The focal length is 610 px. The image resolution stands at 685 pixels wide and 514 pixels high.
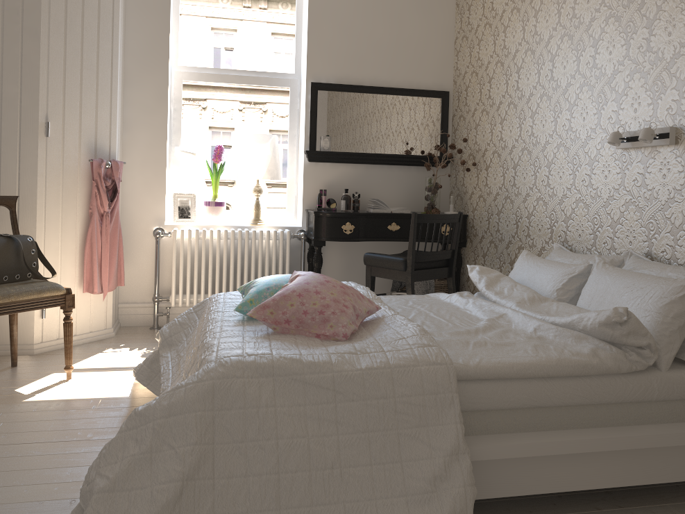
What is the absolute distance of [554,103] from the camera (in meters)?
3.22

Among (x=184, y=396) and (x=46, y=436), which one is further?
(x=46, y=436)

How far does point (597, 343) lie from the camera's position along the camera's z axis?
6.65 feet

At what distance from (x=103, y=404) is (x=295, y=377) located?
1.45 metres

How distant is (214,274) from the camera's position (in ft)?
14.2

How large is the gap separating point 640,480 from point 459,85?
3147 mm

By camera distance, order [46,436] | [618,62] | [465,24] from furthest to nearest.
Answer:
[465,24], [618,62], [46,436]

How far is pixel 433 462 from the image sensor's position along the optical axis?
1672 millimetres

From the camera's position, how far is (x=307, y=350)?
1.83 m

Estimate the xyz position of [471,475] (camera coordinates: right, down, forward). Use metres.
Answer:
(0.34, 0.58, 1.69)

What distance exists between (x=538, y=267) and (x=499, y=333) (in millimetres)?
761

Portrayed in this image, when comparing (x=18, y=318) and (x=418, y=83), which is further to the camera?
(x=418, y=83)

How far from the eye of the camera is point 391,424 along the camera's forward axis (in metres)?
1.70

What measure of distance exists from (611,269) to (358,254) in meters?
2.34

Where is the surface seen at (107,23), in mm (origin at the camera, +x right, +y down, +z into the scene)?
(-1447, -1431, 3651)

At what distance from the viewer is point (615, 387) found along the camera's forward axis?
1.95 meters

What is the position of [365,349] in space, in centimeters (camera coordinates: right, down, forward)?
(7, 27, 182)

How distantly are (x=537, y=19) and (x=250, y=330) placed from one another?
2477 mm

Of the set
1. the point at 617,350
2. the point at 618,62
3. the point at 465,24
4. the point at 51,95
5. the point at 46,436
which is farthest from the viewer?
the point at 465,24

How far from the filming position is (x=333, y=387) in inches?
67.2

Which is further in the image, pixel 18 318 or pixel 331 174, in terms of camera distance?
pixel 331 174

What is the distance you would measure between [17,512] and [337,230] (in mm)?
2517

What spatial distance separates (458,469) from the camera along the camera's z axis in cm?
168
